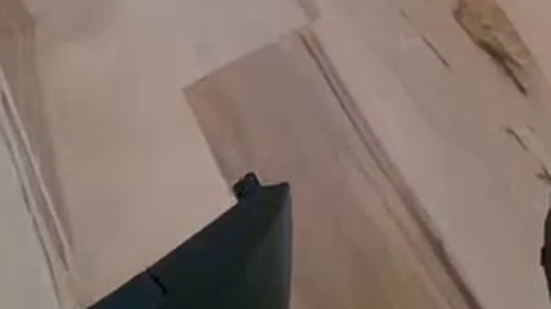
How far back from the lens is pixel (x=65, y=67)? 8.1 inches
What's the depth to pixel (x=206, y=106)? 7.7 inches
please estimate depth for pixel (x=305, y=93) 7.5 inches
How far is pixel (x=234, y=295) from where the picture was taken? 2.9 inches
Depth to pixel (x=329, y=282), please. 7.1 inches
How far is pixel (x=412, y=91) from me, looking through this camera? 7.3 inches
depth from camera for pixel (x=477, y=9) 7.3 inches
